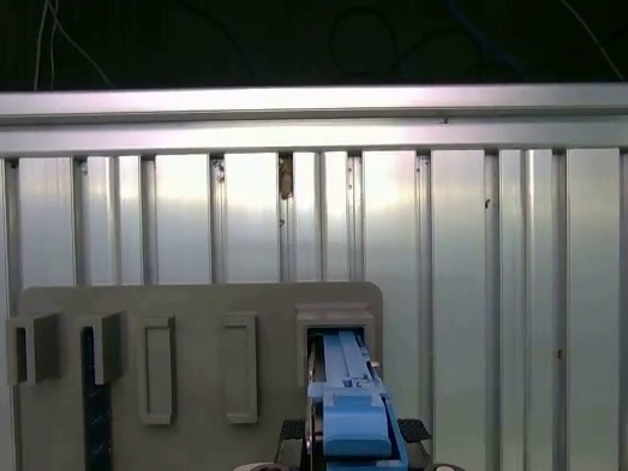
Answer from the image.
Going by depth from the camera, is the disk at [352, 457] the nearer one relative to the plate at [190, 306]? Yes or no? yes
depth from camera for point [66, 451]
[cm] 26.8 centimeters from the camera.
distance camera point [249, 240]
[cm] Around 27.8 centimeters.
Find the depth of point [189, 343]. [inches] Maybe 10.5 inches.
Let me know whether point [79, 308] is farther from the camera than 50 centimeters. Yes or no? no
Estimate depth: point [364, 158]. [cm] It's about 27.9 centimeters away.
